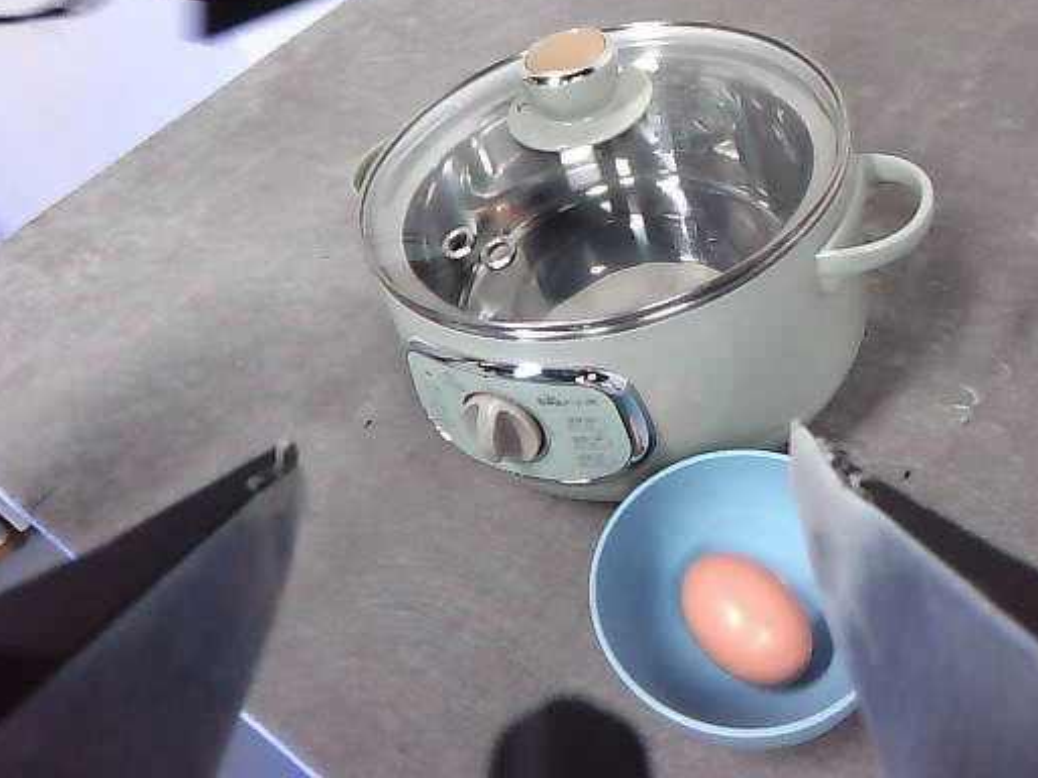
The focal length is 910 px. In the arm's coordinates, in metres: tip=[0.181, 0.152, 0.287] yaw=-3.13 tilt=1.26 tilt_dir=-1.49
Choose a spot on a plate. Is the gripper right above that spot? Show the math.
Plate: pixel (620, 556)
Going straight down, the gripper lands: below the picture
Error right in the picture ~ -0.016 m
Error up in the picture ~ 0.138 m
Picture right, in the arm's axes = (cos(yaw), sin(yaw)) = (cos(-3.13), sin(-3.13)) = (-1.000, -0.012)
Picture up, in the arm's axes = (-sin(yaw), cos(yaw)) = (0.012, -1.000)
Move = error right * picture right + error up * picture up = -0.016 * (-1.000, -0.012) + 0.138 * (0.012, -1.000) = (0.018, -0.138) m
New position = tip + move = (0.181, 0.152) + (0.018, -0.138) = (0.199, 0.014) m
Distance to move = sqrt(0.018**2 + (-0.138)**2) = 0.139 m
Lined up (within 0.02 m)? 0.139 >= 0.02, so no
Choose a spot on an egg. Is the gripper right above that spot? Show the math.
Egg: pixel (746, 617)
Going straight down, the gripper lands: below the picture
Error right in the picture ~ 0.030 m
Error up in the picture ~ 0.107 m
Picture right, in the arm's axes = (cos(yaw), sin(yaw)) = (cos(-3.13), sin(-3.13)) = (-1.000, -0.012)
Picture up, in the arm's axes = (-sin(yaw), cos(yaw)) = (0.012, -1.000)
Move = error right * picture right + error up * picture up = 0.030 * (-1.000, -0.012) + 0.107 * (0.012, -1.000) = (-0.029, -0.107) m
New position = tip + move = (0.181, 0.152) + (-0.029, -0.107) = (0.152, 0.045) m
Distance to move = sqrt((-0.029)**2 + (-0.107)**2) = 0.111 m
Lined up (within 0.02 m)? 0.111 >= 0.02, so no
